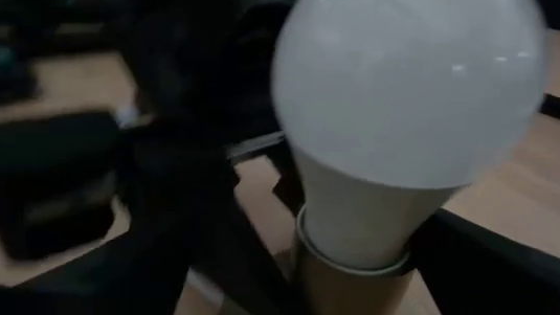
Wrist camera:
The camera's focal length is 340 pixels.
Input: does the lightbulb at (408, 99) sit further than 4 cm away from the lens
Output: yep
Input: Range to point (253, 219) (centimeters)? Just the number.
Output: 22.5
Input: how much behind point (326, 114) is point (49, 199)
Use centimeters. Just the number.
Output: 3.9
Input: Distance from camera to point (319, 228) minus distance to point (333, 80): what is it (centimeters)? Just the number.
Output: 3.0
